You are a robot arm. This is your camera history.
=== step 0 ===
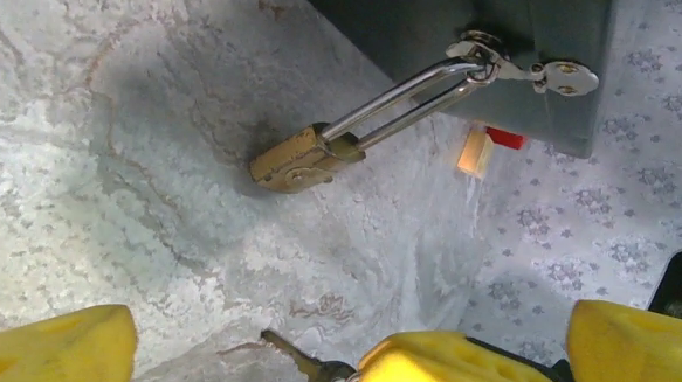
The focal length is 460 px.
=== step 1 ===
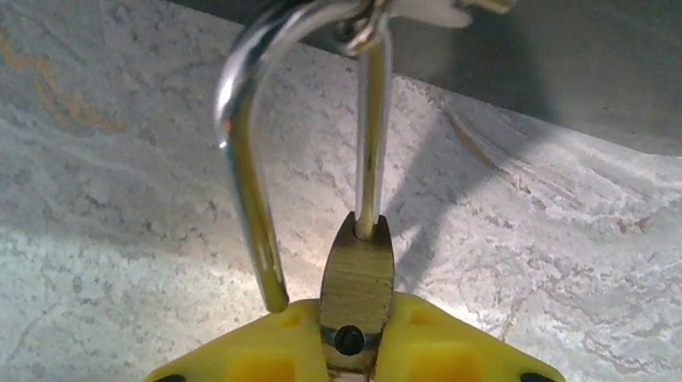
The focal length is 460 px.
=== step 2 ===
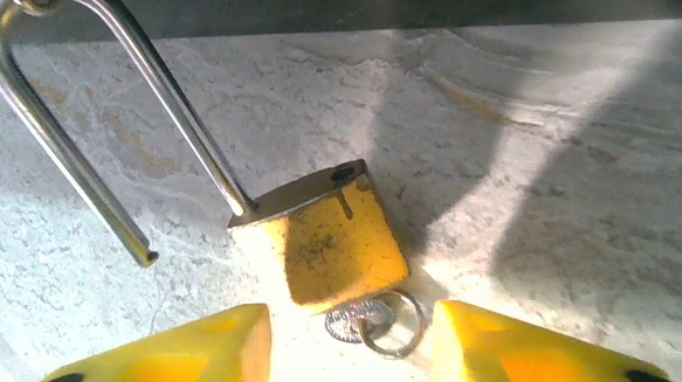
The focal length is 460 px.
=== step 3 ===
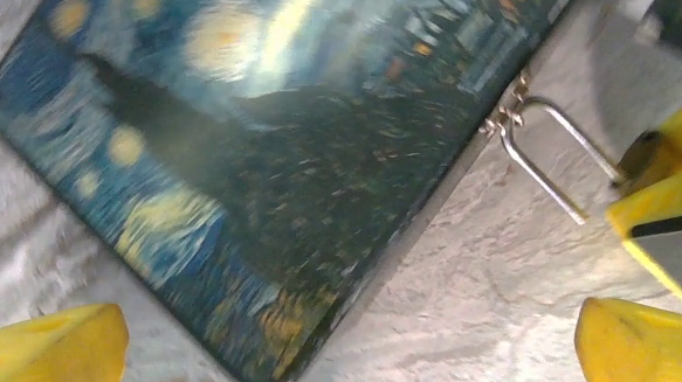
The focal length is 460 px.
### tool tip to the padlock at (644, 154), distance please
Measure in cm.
The straight-line distance between the gripper tips and the padlock at (644, 154) is 14.3 cm.

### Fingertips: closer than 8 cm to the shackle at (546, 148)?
No.

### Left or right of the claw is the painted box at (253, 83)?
The painted box at (253, 83) lies to the gripper's left.

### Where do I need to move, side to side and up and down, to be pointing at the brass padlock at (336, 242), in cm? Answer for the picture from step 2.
To line the gripper up with the brass padlock at (336, 242), it should move 0.2 cm to the left and 1.8 cm up.

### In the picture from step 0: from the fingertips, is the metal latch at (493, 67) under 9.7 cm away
Yes.

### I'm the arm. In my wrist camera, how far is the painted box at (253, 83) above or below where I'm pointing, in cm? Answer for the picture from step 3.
In the eye-in-hand camera, the up/down gap between the gripper's aim and the painted box at (253, 83) is 2.6 cm up.

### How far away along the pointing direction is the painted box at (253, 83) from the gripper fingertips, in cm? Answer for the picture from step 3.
Counting only the direction the gripper points, the painted box at (253, 83) is ahead of the jaw tips by 8.2 cm.

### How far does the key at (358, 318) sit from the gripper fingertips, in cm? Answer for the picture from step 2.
The key at (358, 318) lies roughly 1.6 cm from the fingertips.

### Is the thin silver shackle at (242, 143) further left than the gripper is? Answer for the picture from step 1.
Yes.

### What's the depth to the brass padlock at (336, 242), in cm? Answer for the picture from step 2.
The estimated depth of the brass padlock at (336, 242) from the camera is 8.9 cm.

